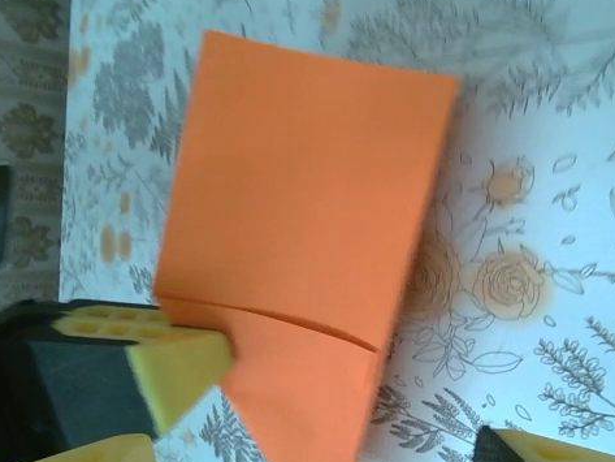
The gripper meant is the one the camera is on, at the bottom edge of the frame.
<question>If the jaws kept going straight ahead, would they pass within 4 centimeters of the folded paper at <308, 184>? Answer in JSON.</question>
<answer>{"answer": true}</answer>
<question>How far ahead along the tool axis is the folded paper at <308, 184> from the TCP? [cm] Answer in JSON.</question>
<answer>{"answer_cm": 11.1}</answer>
